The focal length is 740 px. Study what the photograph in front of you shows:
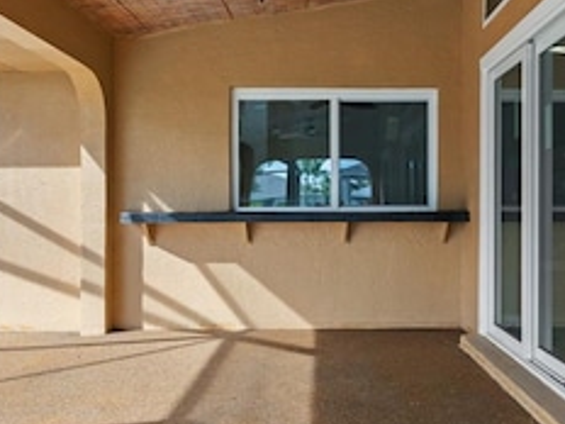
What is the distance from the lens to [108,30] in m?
6.46

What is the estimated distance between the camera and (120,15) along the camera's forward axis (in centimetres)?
613

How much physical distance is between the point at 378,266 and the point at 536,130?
92.5 inches

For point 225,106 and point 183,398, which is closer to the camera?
point 183,398

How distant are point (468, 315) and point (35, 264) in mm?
3766

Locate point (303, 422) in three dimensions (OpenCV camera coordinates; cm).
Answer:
(11, 103, 350)

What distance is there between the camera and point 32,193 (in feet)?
21.8

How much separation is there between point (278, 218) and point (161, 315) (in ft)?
4.50

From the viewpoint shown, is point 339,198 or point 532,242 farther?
point 339,198

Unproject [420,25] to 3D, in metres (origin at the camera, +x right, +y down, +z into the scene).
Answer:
(1.20, -1.57, 6.49)

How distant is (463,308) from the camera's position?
6.22 m

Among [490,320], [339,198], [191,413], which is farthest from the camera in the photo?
[339,198]

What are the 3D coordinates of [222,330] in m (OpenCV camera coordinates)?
(-0.51, 1.05, 6.45)

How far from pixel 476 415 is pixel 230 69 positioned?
4.03 m

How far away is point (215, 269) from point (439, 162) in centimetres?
216

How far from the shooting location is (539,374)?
401cm

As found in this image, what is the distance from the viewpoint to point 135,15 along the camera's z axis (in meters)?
6.16

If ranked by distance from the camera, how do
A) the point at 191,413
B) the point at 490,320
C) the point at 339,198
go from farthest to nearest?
the point at 339,198, the point at 490,320, the point at 191,413

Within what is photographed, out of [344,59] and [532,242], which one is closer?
[532,242]

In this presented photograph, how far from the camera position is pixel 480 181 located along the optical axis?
5.64 metres

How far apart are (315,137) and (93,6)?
2022 millimetres

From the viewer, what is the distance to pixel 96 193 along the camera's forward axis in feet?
21.1

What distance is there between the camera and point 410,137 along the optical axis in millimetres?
6493
